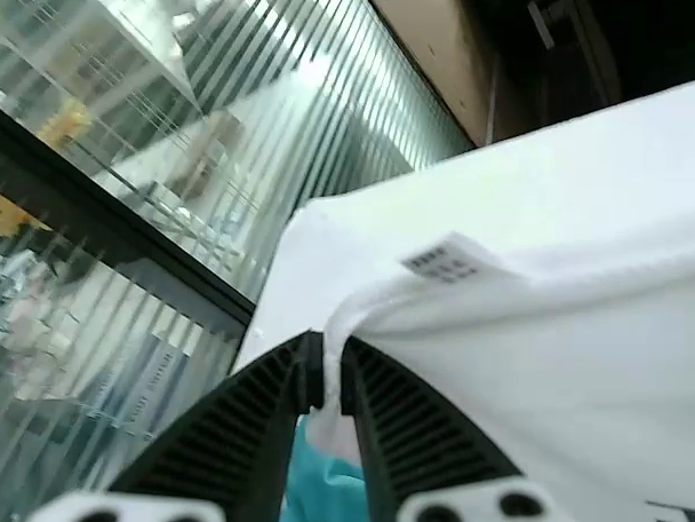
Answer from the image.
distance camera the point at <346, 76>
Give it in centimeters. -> 134.0
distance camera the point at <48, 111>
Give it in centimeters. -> 75.1
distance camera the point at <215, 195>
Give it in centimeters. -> 93.5
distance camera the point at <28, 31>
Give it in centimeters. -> 75.1
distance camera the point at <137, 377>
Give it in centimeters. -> 74.5
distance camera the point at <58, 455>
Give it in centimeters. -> 64.4
